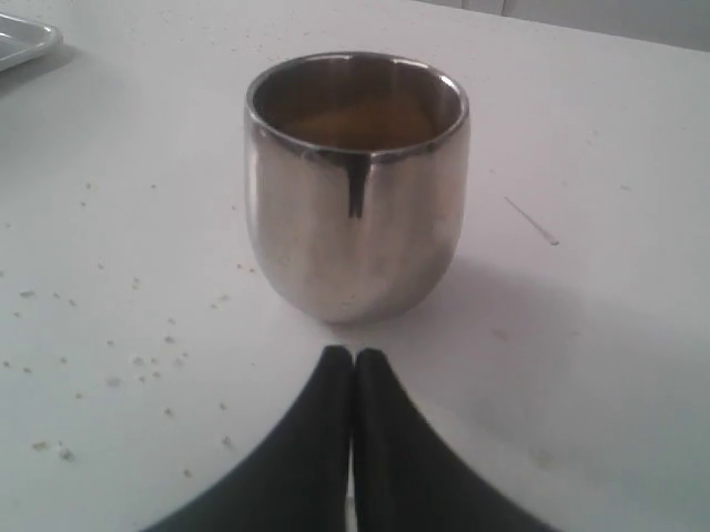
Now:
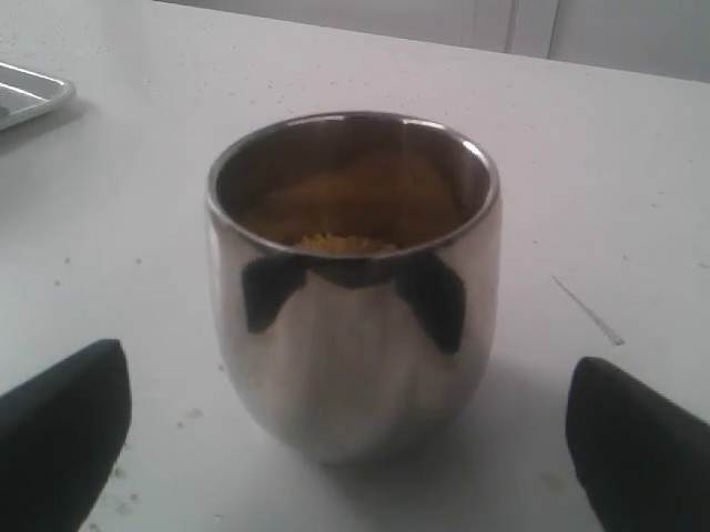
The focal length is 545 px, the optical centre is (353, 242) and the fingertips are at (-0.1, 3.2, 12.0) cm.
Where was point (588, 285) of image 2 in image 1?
[533, 203]
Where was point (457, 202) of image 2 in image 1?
[434, 128]
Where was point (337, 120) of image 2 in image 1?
[344, 59]
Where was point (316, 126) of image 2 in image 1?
[328, 63]
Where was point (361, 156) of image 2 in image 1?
[359, 90]
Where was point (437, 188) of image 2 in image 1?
[418, 120]
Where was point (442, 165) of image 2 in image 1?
[422, 100]
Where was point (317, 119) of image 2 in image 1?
[328, 57]
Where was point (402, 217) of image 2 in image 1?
[391, 142]
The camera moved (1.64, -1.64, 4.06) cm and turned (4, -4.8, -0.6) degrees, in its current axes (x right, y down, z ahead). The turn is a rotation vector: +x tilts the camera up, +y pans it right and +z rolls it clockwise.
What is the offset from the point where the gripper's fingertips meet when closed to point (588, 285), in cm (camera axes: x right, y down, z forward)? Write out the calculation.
Match in image 1: (533, 203)
Lens distortion: small
With the camera's turn undone = (533, 203) rotated by (-4, 4.8, 0.6) degrees = (585, 243)
Parallax in y = 243 − 285 = -42 px
Pixels from centre = 243 − 242 = 1 px
Depth = (focal length × move down − pixels from centre × move ahead) ÷ parallax = (545 × (-1.64) − 1 × 4.06) ÷ (-42) = (-893.8 − 4.06) ÷ (-42) = -897.86 ÷ (-42) = 21.4 cm
Right of the camera = (x − centre x) × depth ÷ focal length = (588 − 353) × 21.4 ÷ 545 = 9.2 cm
Down from the camera = (y − centre y) × depth ÷ focal length = (285 − 242) × 21.4 ÷ 545 = 1.7 cm
Offset = (right, down, depth) − fingertips = (9.2, 1.7, 21.4) − (-0.1, 3.2, 12.0) = (9.3, -1.5, 9.4) cm
Between the fingers? no
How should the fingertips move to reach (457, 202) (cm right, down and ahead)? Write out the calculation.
Match in image 1: (434, 128)
Lens distortion: small
With the camera's turn undone = (434, 128) rotated by (-4, 4.8, 0.6) degrees = (481, 167)
Parallax in y = 167 − 202 = -35 px
Pixels from centre = 167 − 242 = -75 px
Depth = (focal length × move down − pixels from centre × move ahead) ÷ parallax = (545 × (-1.64) − (-75) × 4.06) ÷ (-35) = (-893.8 − (-304.5)) ÷ (-35) = -589.3 ÷ (-35) = 16.8 cm
Right of the camera = (x − centre x) × depth ÷ focal length = (457 − 353) × 16.8 ÷ 545 = 3.2 cm
Down from the camera = (y − centre y) × depth ÷ focal length = (202 − 242) × 16.8 ÷ 545 = -1.2 cm
Offset = (right, down, depth) − fingertips = (3.2, -1.2, 16.8) − (-0.1, 3.2, 12.0) = (3.3, -4.4, 4.8) cm
Between the fingers? no
